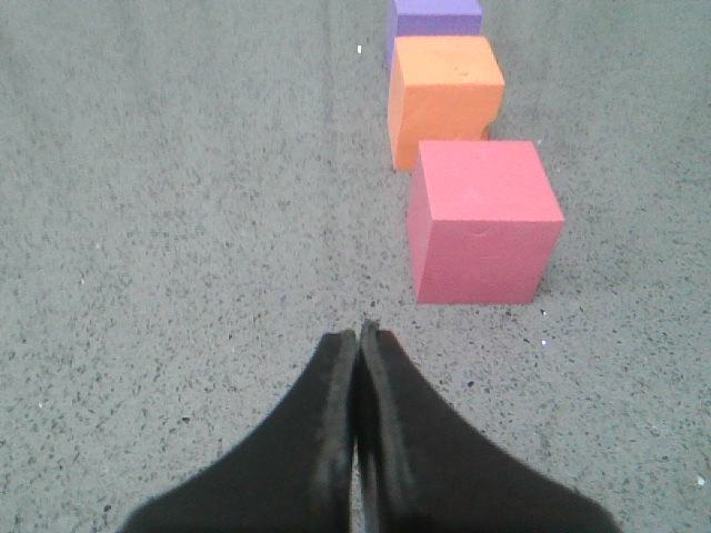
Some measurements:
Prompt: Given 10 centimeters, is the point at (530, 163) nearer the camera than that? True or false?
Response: False.

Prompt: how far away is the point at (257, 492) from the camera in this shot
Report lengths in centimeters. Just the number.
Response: 6.2

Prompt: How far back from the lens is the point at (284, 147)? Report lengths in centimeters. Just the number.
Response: 37.6

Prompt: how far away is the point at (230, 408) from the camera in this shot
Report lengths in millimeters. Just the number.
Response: 240

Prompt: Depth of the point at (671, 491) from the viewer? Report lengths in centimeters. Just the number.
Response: 22.0

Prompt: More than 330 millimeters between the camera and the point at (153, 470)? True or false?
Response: False.

